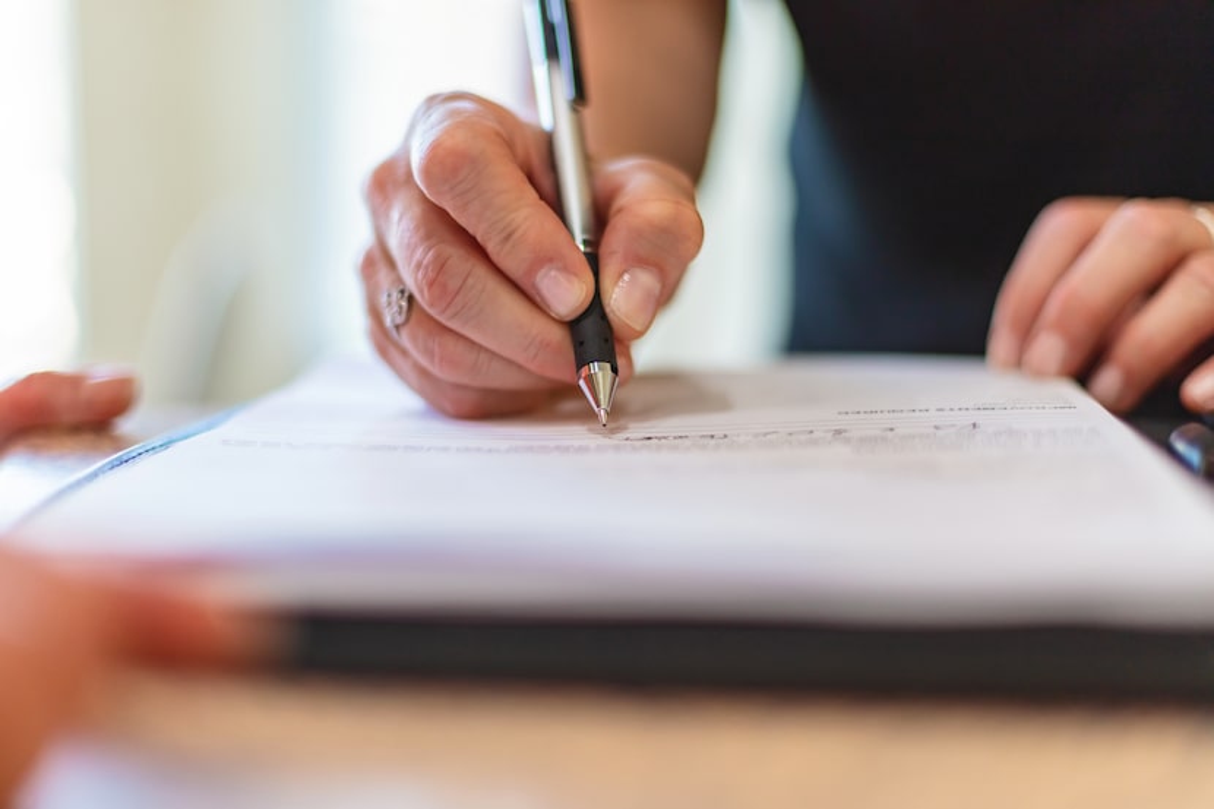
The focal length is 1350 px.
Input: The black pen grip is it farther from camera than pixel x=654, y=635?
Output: Yes.
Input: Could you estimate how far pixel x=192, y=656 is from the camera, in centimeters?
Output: 29.5 cm.
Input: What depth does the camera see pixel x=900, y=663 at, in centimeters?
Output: 29.0 cm.
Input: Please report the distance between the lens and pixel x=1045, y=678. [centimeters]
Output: 28.9 cm.
